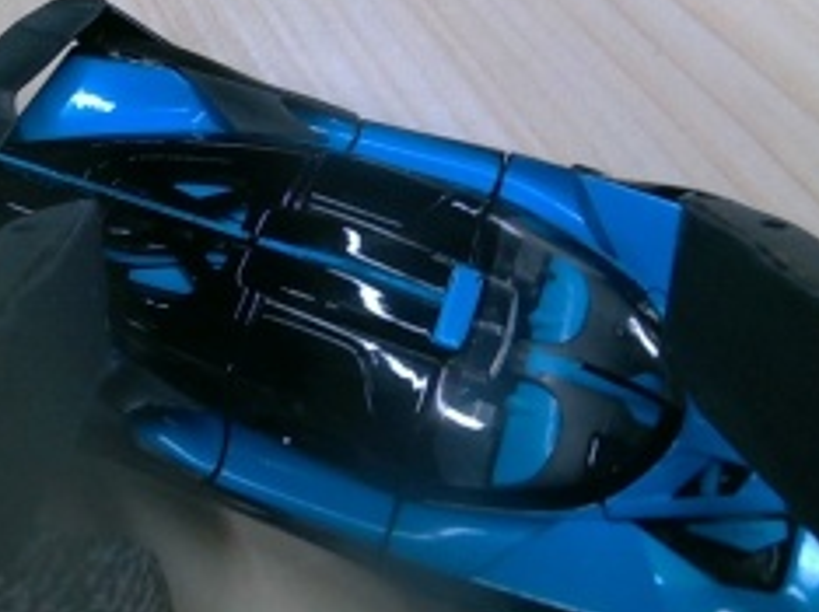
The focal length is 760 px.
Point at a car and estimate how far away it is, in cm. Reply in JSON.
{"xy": [386, 372], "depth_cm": 9.8}
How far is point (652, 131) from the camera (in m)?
0.15
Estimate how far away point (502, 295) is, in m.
0.10
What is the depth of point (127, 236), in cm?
11.4
